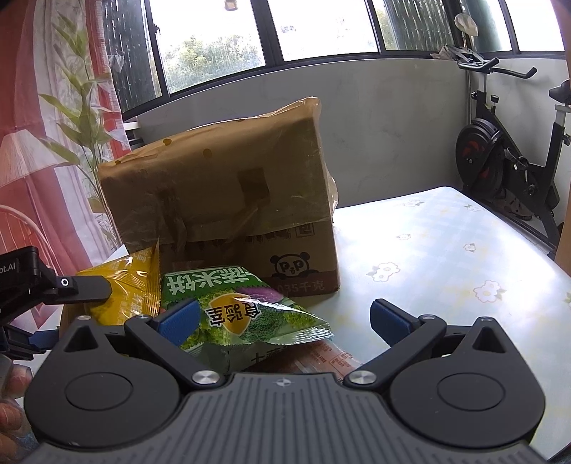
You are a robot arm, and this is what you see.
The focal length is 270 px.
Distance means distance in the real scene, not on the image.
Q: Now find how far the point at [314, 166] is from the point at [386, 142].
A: 151.4cm
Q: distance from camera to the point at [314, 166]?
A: 25.6cm
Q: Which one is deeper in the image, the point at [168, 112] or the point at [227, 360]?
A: the point at [168, 112]
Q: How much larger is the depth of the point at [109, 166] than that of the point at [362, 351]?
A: 5.0cm
